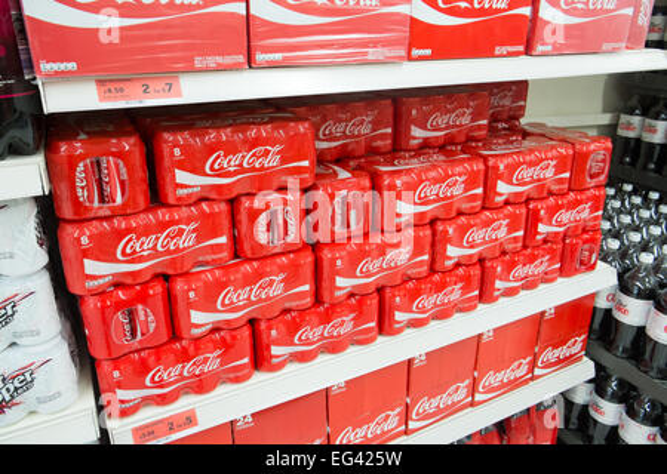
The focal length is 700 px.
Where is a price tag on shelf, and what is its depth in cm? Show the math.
Position in the image: (138, 89)
Edge pixels: (98, 91), (180, 88)
Size in the image = √((180 − 98)² + (91 − 88)²) = 82 px
Physical size ≈ 11.8 cm
Distance = focal length × physical size / size in the image = 700 × 11.8 / 82 = 100.7 cm
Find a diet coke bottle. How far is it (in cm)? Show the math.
Position in the image: (632, 308)
Edge pixels: (620, 356), (646, 254)
Size in the image = √((646 − 620)² + (356 − 254)²) = 105 px
Physical size ≈ 26.3 cm
Distance = focal length × physical size / size in the image = 700 × 26.3 / 105 = 175.3 cm
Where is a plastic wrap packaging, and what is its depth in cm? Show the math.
Position in the image: (144, 245)
Edge pixels: (62, 261), (230, 228)
Size in the image = √((230 − 62)² + (261 − 228)²) = 171 px
Physical size ≈ 28.1 cm
Distance = focal length × physical size / size in the image = 700 × 28.1 / 171 = 115.0 cm
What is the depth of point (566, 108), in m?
2.190
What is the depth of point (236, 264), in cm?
123.4
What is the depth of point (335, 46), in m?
1.112
